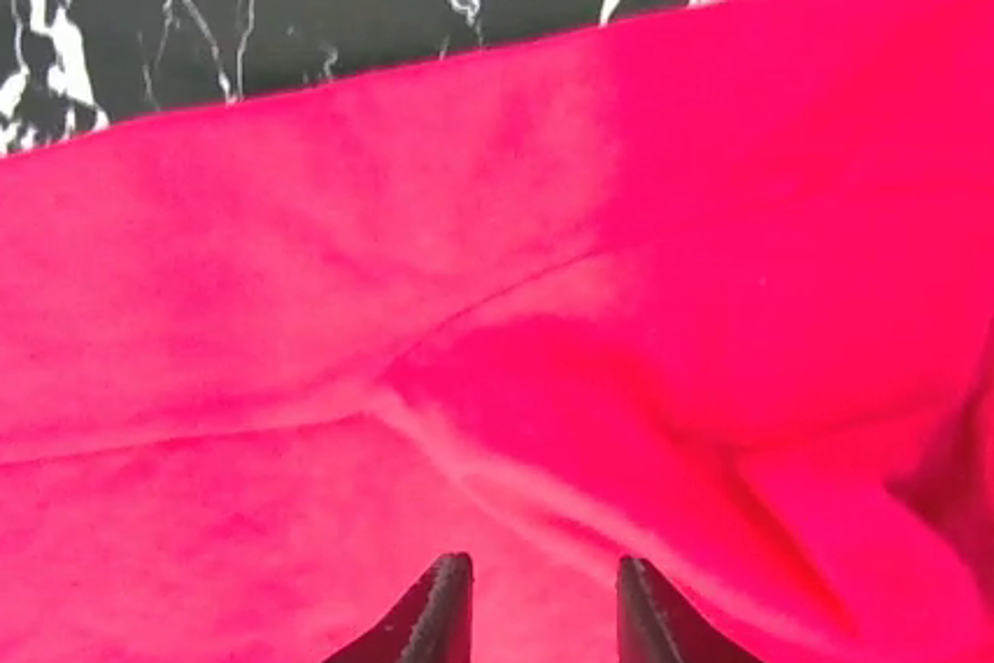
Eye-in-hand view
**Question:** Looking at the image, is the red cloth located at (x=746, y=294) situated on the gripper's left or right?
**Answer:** Hmm, right.

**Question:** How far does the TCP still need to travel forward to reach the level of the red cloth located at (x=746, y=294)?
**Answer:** Around 12.6 centimeters forward.

